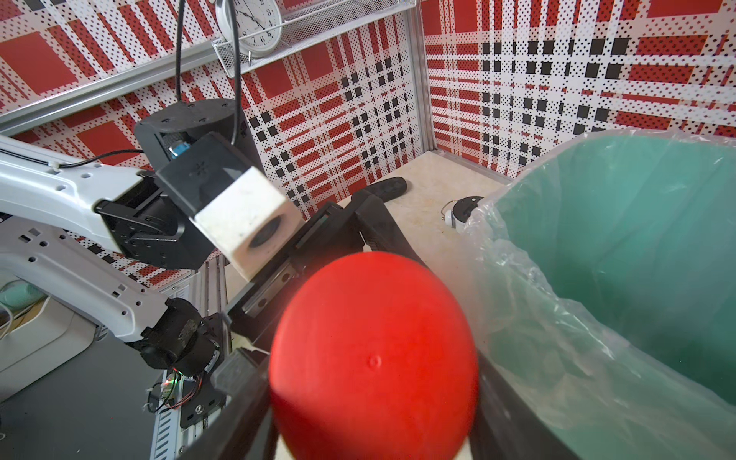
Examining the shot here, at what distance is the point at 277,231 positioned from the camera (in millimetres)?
119

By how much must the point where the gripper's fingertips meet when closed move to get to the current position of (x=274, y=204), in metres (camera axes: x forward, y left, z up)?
(0.007, 0.039, 0.059)

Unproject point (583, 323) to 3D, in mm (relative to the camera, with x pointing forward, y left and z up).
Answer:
(134, -111, -48)

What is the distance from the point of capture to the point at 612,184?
27.4cm

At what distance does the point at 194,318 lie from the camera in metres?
0.45

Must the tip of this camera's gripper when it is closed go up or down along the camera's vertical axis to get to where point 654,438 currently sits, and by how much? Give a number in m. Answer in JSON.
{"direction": "down", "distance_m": 0.049}

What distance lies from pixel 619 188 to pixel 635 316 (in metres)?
0.15

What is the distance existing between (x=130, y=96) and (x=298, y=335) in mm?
690

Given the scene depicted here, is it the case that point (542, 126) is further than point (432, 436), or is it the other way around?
point (542, 126)

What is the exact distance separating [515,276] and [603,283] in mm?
260

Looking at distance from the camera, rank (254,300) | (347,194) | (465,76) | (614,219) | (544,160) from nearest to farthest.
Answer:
(254,300)
(544,160)
(614,219)
(465,76)
(347,194)

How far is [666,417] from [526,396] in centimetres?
9.2

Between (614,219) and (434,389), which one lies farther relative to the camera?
(614,219)

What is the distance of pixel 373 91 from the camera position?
0.75 meters

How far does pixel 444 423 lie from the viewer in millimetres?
70

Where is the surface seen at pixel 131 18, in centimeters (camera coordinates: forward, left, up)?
(46.9, 43.7, 35.2)

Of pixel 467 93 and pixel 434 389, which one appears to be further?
pixel 467 93

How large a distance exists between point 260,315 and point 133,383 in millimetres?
556

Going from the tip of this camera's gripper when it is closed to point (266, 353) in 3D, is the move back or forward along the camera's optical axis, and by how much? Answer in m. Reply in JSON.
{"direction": "forward", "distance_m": 0.055}

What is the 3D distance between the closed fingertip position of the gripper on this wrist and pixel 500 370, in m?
0.16

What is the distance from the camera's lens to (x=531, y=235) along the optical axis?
10.89 inches

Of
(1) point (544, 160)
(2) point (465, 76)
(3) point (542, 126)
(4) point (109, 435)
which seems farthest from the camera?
(2) point (465, 76)

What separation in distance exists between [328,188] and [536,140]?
57.2 centimetres

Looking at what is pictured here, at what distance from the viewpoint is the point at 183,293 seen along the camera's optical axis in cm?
65.6

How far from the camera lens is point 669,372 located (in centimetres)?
11.7

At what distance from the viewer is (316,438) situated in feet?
0.23

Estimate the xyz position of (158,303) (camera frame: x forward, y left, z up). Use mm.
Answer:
(411, 338, -115)
